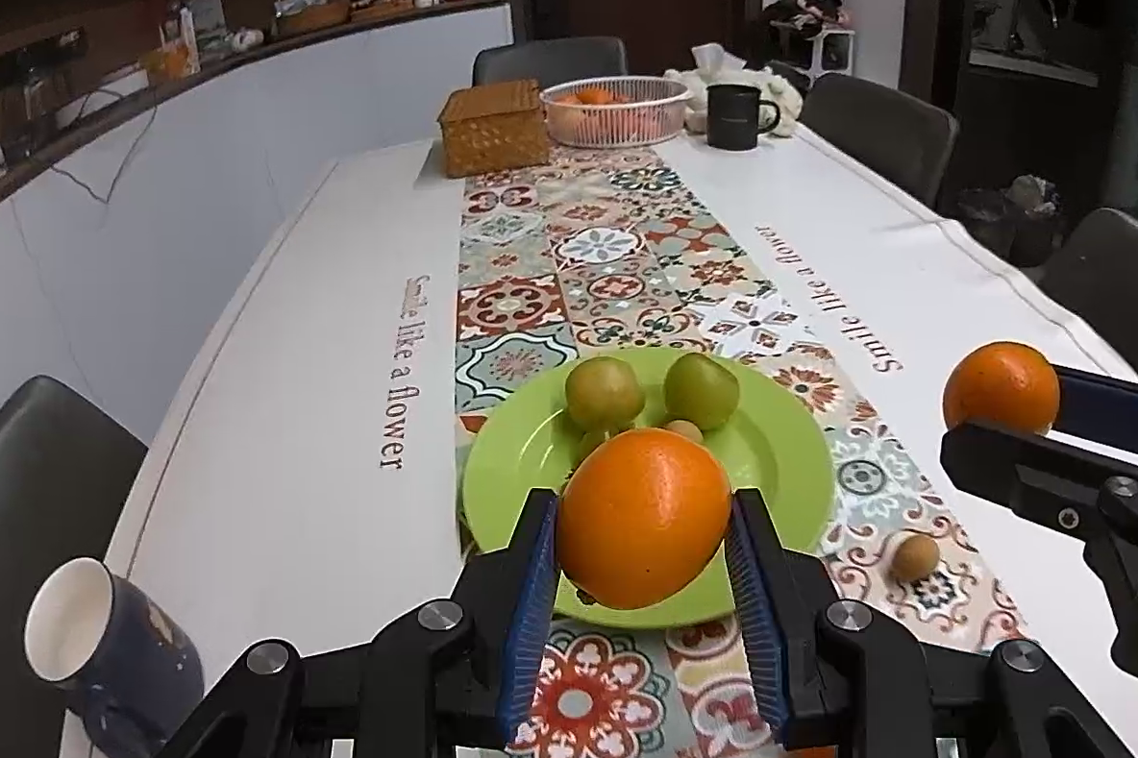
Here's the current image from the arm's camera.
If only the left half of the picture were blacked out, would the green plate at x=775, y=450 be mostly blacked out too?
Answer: No
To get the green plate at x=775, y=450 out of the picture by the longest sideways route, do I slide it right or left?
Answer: Left
